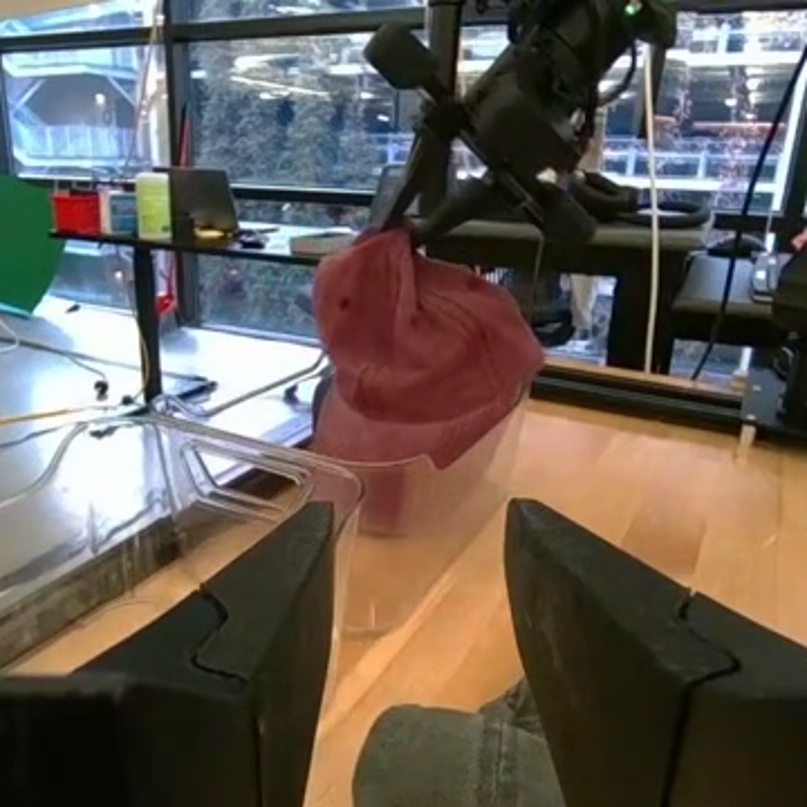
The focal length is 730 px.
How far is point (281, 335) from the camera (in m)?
4.36
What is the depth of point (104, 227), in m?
2.75
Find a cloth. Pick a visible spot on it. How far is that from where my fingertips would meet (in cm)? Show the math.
Where the fingertips would meet: at (425, 537), depth ≈ 11.0 cm
Cloth: at (433, 350), depth ≈ 45.4 cm
Forward = object depth - fingertip depth = 45.4 - 11.0 = 34.4 cm
Right of the fingertips ≈ 3.7 cm
Down from the fingertips ≈ -5.6 cm
Total distance = sqrt(forward^2 + right^2 + down^2) = sqrt(34.4^2 + 3.7^2 + (-5.6)^2) = 35.0 cm
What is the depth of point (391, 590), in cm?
43.6
